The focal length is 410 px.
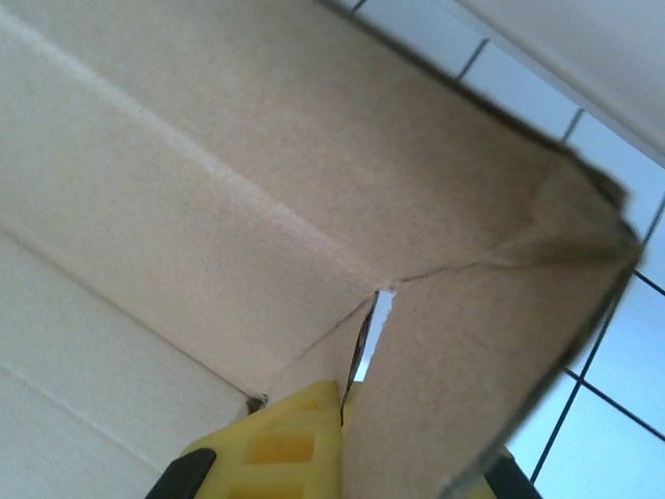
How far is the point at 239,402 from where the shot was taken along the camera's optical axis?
25.8cm

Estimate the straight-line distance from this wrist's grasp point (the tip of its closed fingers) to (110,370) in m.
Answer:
0.217

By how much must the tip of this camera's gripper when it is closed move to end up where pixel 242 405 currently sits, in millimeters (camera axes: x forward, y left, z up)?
(164, 58, -61)

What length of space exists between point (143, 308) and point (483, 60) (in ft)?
1.046

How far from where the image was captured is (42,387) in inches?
9.70

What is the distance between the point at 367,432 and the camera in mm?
67

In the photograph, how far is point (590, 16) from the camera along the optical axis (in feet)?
1.015

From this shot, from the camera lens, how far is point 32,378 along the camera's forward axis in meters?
0.246

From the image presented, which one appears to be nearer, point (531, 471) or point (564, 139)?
point (531, 471)

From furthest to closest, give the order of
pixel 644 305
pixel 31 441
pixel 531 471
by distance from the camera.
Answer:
pixel 644 305 > pixel 531 471 > pixel 31 441

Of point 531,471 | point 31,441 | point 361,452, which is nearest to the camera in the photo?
point 361,452

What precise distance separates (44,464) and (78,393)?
0.138 ft

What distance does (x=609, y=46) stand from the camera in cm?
31.8

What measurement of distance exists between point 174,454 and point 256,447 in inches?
8.70

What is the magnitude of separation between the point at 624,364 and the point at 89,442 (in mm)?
376

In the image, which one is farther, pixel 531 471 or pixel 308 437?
pixel 531 471

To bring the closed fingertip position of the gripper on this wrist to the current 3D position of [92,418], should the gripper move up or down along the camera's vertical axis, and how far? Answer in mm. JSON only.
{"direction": "down", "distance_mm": 66}

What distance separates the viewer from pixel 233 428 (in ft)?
0.230

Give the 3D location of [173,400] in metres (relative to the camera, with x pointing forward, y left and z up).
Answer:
(0.256, 0.100, -0.092)

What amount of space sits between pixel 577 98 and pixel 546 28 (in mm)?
63

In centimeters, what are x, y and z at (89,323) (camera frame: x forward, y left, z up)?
(25.7, 15.3, -4.4)

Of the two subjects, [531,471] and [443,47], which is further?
[443,47]

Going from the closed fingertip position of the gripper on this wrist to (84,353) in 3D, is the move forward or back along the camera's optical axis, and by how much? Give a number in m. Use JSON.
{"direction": "forward", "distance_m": 0.160}

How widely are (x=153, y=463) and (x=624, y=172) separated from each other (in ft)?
1.356

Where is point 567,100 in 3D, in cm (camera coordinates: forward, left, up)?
(34.2, -19.8, 12.9)

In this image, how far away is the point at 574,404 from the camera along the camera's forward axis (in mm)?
297

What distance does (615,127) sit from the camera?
1.134 ft
